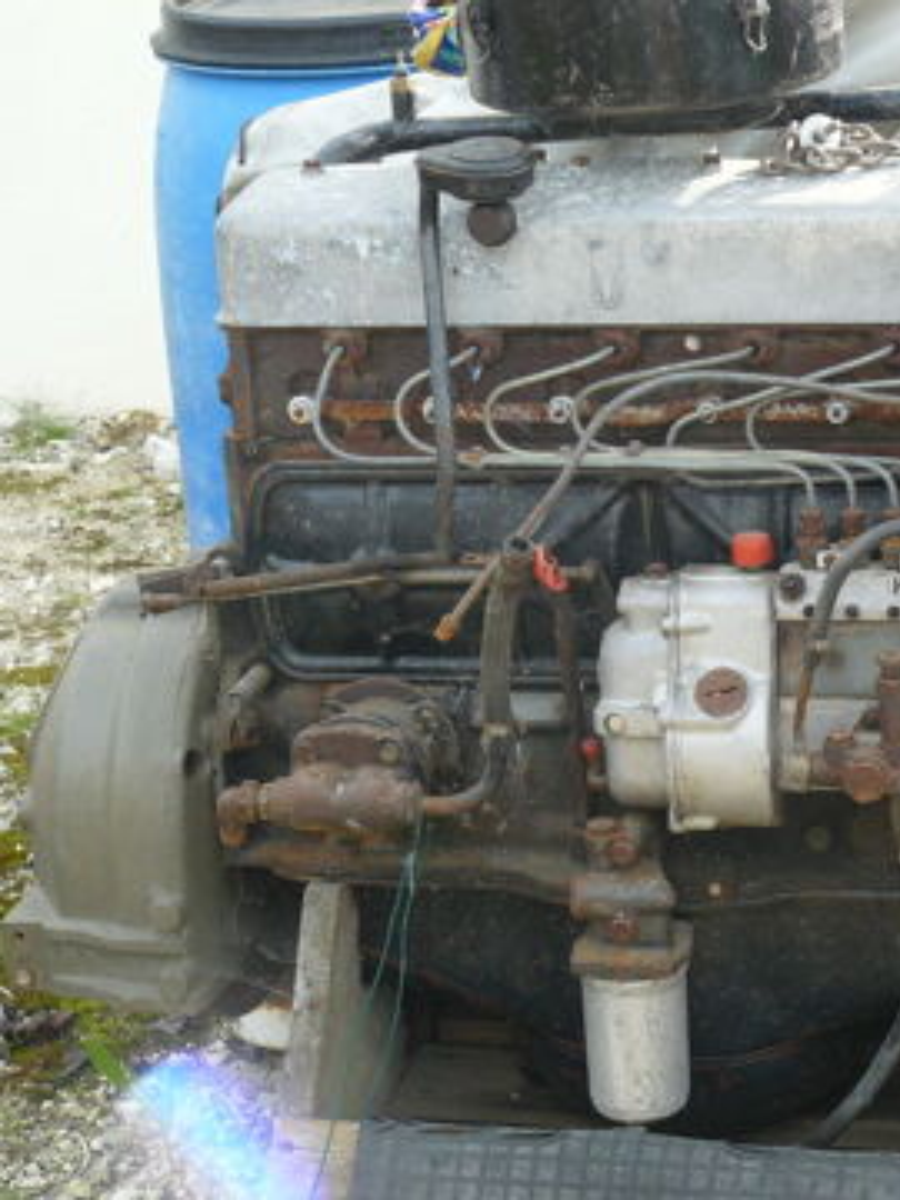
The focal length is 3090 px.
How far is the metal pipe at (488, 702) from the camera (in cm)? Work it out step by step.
Opposite edges: (523, 556), (439, 819)
Real size ≈ 22.8 cm
Apparent size = √((523 − 439)² + (819 − 556)²) = 276 px
Distance = focal length × real size / apparent size = 3090 × 22.8 / 276 = 255.3 cm
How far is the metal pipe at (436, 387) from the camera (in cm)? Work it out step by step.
Opposite edges: (429, 179), (450, 556)
Real size ≈ 31.0 cm
Apparent size = √((450 − 429)² + (556 − 179)²) = 378 px
Distance = focal length × real size / apparent size = 3090 × 31.0 / 378 = 253.4 cm
